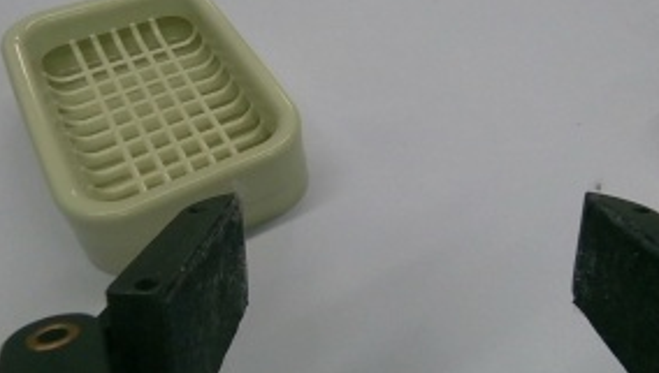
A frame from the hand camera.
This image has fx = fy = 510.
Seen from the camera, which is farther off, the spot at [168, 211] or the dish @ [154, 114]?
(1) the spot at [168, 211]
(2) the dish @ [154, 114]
2
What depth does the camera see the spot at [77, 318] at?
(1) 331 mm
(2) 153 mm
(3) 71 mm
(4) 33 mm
3
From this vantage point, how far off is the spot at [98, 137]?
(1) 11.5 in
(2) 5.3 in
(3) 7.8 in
3
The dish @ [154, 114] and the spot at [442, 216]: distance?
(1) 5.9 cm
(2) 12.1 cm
2
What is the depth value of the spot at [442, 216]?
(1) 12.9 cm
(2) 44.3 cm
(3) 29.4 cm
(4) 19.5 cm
4
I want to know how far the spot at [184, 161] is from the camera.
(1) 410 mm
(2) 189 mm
2
